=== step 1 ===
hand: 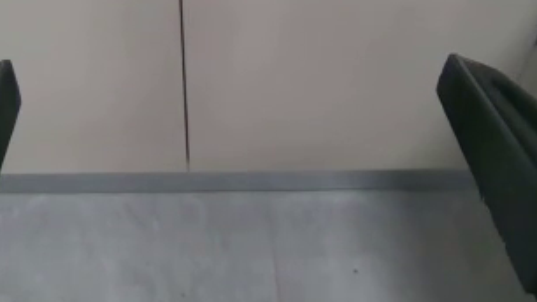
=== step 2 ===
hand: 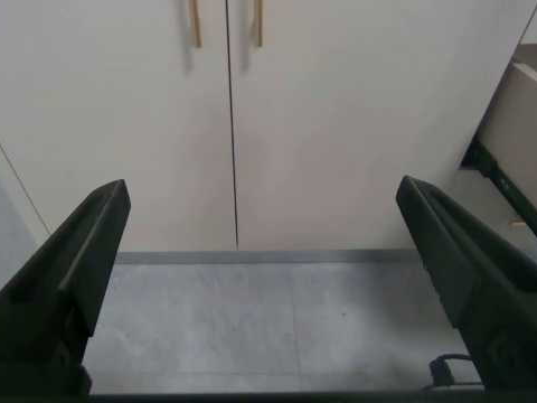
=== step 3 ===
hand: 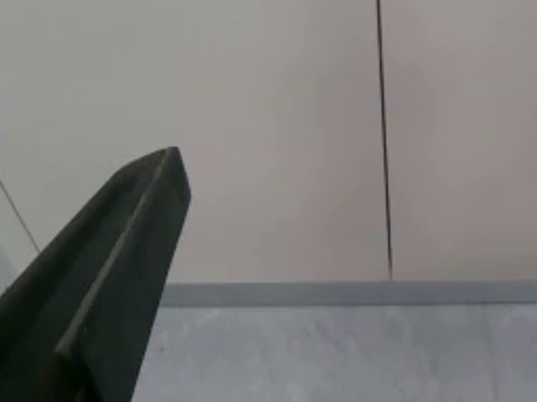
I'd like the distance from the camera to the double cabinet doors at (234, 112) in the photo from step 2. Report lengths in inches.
22 inches
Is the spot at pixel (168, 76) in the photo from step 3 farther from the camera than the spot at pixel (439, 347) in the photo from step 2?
No
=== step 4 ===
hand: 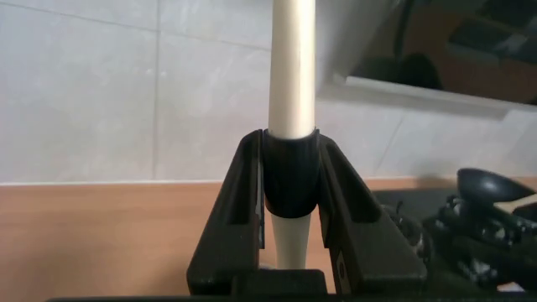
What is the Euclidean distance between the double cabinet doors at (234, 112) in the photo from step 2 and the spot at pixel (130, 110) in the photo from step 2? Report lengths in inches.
6 inches
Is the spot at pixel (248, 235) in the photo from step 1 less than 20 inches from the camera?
No
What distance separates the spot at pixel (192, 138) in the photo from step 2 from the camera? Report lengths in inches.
23 inches
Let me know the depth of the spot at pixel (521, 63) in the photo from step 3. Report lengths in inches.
21 inches
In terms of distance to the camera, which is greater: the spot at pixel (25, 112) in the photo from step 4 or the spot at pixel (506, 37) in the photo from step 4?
The spot at pixel (506, 37) in the photo from step 4
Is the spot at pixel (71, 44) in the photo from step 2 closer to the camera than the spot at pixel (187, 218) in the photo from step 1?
Yes
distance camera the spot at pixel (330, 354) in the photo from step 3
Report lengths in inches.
34 inches
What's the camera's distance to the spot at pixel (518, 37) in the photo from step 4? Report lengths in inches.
26 inches
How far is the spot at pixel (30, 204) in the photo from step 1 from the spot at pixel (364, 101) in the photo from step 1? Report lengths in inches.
21 inches
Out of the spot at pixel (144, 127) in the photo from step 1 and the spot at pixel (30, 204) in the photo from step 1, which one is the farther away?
The spot at pixel (30, 204) in the photo from step 1
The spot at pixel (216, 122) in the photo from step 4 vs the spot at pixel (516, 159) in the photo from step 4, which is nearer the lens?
The spot at pixel (216, 122) in the photo from step 4
